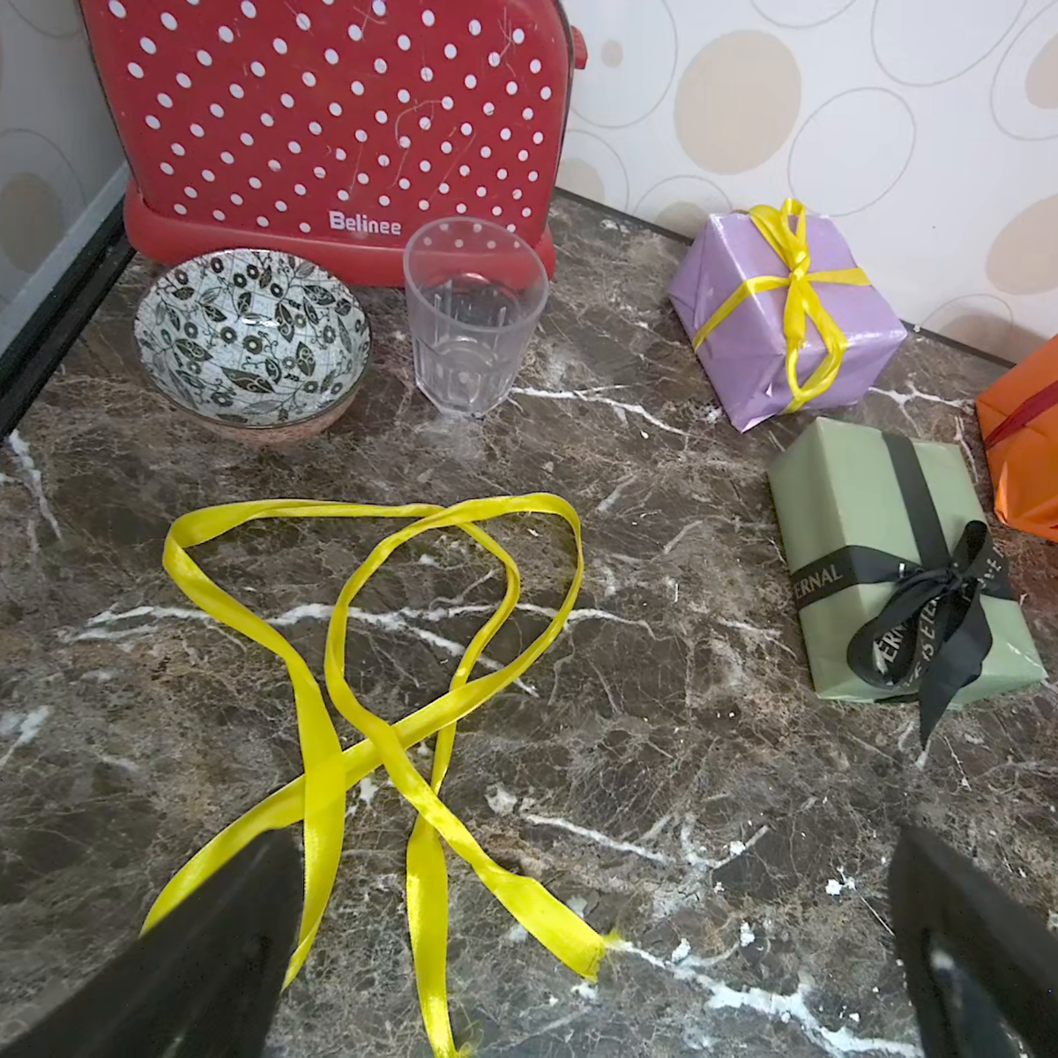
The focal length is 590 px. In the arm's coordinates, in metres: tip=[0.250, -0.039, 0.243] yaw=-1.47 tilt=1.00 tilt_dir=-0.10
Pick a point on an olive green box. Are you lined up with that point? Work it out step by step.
Olive green box: at (842, 495)
Where the gripper would land, going straight down: (450, 873)
Offset right in the image ≈ 0.226 m
Offset up in the image ≈ 0.205 m
Image right, in the arm's axes = (cos(yaw), sin(yaw)) = (cos(-1.47), sin(-1.47)) = (0.101, -0.995)
Image up, in the arm's axes = (-sin(yaw), cos(yaw)) = (0.995, 0.101)
Move = offset right · image right + offset up · image up = 0.226 · (0.101, -0.995) + 0.205 · (0.995, 0.101) = (0.227, -0.204) m
New position = tip + move = (0.250, -0.039) + (0.227, -0.204) = (0.477, -0.243) m
Distance to move = √(0.227² + (-0.204)²) = 0.305 m
Lined up (within 0.02 m)? 0.305 ≥ 0.02, so no
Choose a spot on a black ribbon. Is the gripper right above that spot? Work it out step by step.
Black ribbon: at (935, 583)
Where the gripper would land, going straight down: (450, 873)
Offset right in the image ≈ 0.268 m
Offset up in the image ≈ 0.145 m
Image right, in the arm's axes = (cos(yaw), sin(yaw)) = (cos(-1.47), sin(-1.47)) = (0.101, -0.995)
Image up, in the arm's axes = (-sin(yaw), cos(yaw)) = (0.995, 0.101)
Move = offset right · image right + offset up · image up = 0.268 · (0.101, -0.995) + 0.145 · (0.995, 0.101) = (0.171, -0.252) m
New position = tip + move = (0.250, -0.039) + (0.171, -0.252) = (0.421, -0.291) m
Distance to move = √(0.171² + (-0.252)²) = 0.305 m
Lined up (within 0.02 m)? 0.305 ≥ 0.02, so no
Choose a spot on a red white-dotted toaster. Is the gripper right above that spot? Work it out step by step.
Red white-dotted toaster: at (339, 111)
Where the gripper would land, going straight down: (450, 873)
Offset right in the image ≈ -0.110 m
Offset up in the image ≈ 0.343 m
Image right, in the arm's axes = (cos(yaw), sin(yaw)) = (cos(-1.47), sin(-1.47)) = (0.101, -0.995)
Image up, in the arm's axes = (-sin(yaw), cos(yaw)) = (0.995, 0.101)
Move = offset right · image right + offset up · image up = -0.110 · (0.101, -0.995) + 0.343 · (0.995, 0.101) = (0.330, 0.144) m
New position = tip + move = (0.250, -0.039) + (0.330, 0.144) = (0.580, 0.105) m
Distance to move = √(0.330² + 0.144²) = 0.360 m
Lined up (within 0.02 m)? 0.360 ≥ 0.02, so no
